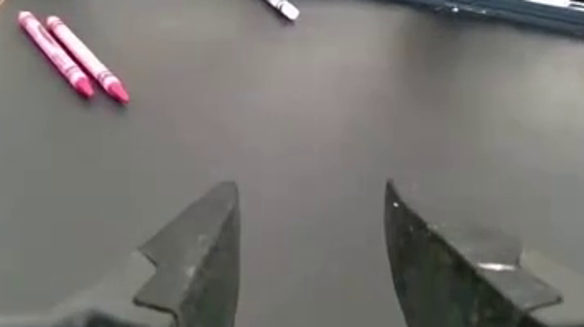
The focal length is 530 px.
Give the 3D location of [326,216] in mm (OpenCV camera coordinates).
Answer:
(15, 24, 248)

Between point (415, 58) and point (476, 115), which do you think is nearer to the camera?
point (476, 115)

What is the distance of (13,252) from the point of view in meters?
0.200

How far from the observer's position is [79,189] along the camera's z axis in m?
0.229

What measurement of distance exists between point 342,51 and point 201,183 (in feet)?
0.538

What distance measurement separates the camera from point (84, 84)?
0.895 ft

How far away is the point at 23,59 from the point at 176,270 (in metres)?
0.266

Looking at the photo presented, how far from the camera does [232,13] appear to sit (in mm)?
375

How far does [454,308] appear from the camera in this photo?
0.077 metres

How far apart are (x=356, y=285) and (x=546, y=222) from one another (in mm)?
115

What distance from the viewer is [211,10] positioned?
37.3cm

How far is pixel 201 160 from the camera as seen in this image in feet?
0.847

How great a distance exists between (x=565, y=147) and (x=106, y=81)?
270 mm

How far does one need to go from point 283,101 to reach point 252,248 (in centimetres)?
11.0

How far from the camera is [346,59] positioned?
357mm

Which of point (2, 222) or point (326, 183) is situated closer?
point (2, 222)

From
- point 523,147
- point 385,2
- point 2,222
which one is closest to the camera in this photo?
point 2,222

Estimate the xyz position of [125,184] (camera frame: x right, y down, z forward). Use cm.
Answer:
(-7.5, 0.9, 23.6)

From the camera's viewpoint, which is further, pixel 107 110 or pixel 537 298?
pixel 107 110

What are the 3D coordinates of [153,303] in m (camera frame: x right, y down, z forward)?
(-0.016, 0.016, 0.063)

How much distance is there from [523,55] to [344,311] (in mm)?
294

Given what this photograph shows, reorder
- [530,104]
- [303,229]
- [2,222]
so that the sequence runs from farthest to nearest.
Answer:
[530,104] → [303,229] → [2,222]

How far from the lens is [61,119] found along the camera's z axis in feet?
0.851
